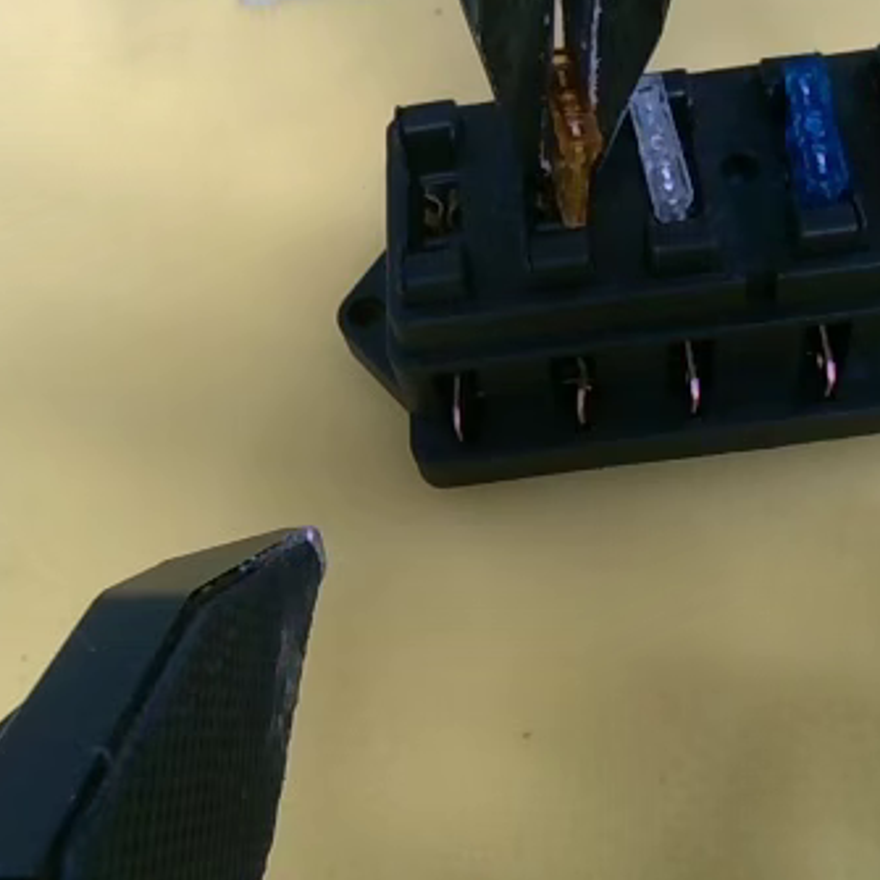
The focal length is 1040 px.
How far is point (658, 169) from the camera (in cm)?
12.5
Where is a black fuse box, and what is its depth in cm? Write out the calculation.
Position in the image: (765, 319)
Endpoints: (716, 73), (762, 446)
Apparent size = sqrt((762 - 716)**2 + (446 - 73)**2) = 376 px
Real size ~ 5.0 cm
Distance = focal length * real size / apparent size = 1040 * 5.0 / 376 = 13.8 cm
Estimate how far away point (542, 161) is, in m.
0.12
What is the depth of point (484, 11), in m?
0.11
